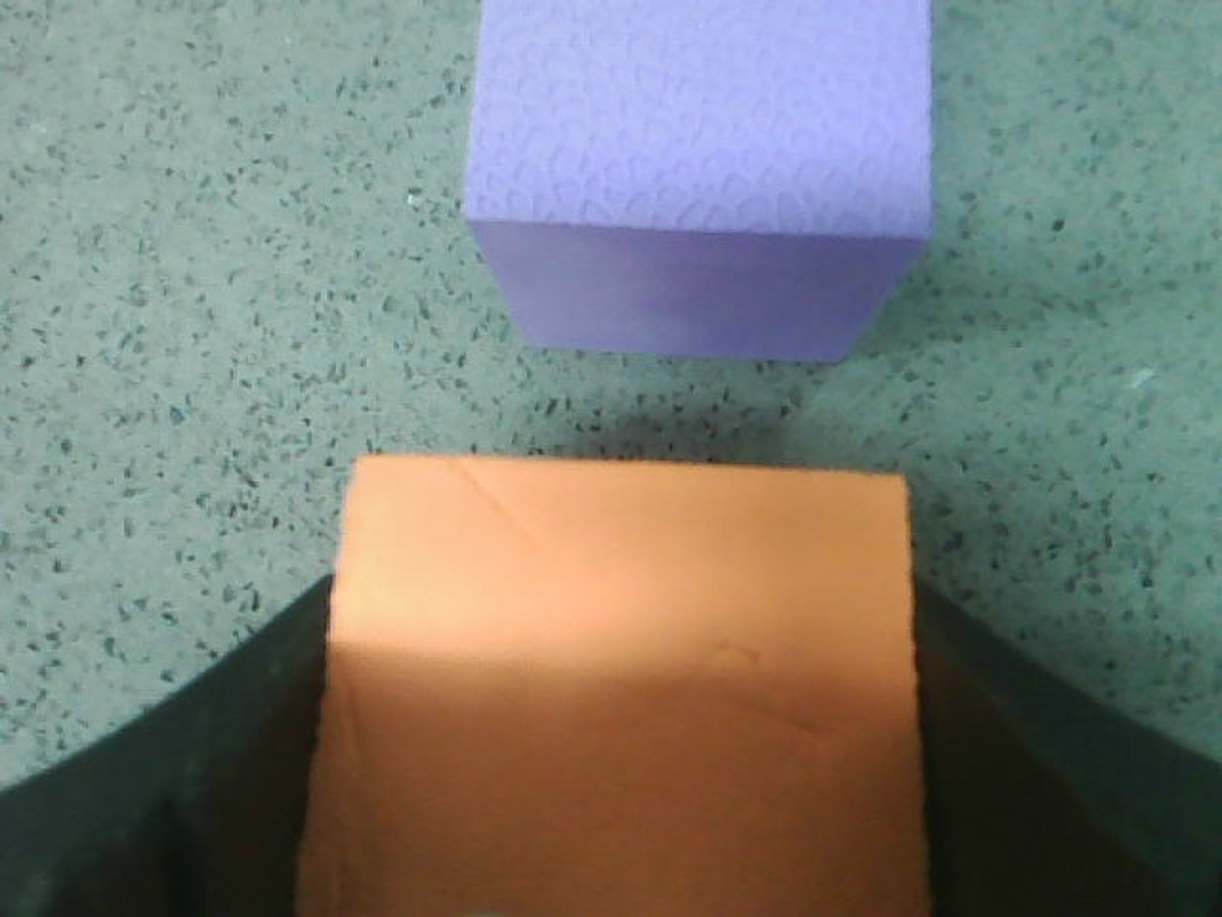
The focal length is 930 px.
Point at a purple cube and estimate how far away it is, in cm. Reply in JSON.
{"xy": [697, 172], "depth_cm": 12.2}
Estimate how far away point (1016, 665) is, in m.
0.088
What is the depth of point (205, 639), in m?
0.172
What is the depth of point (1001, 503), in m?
0.171
